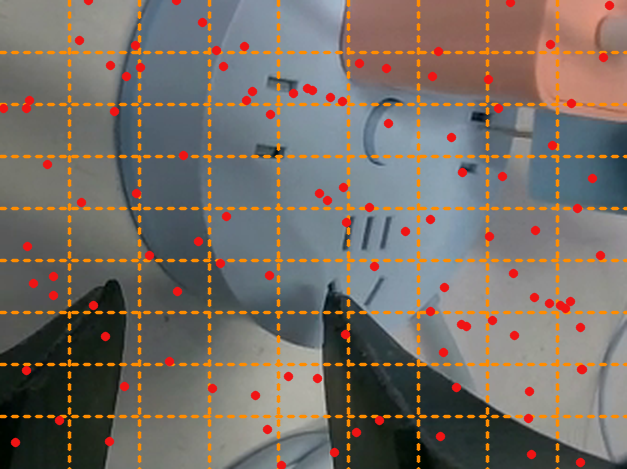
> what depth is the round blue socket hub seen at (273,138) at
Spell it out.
Six inches.
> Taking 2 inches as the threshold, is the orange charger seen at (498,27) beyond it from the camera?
Yes.
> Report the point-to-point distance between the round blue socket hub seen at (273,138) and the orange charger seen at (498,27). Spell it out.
Two inches.
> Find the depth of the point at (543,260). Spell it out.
Eleven inches.
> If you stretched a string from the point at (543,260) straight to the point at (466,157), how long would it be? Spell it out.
Five inches.
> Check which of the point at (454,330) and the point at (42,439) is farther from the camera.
The point at (454,330).
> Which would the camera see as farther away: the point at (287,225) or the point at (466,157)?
The point at (466,157).
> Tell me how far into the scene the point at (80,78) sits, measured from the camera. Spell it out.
Five inches.
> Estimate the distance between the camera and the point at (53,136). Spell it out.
Five inches.
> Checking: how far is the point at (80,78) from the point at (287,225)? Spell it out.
Two inches.
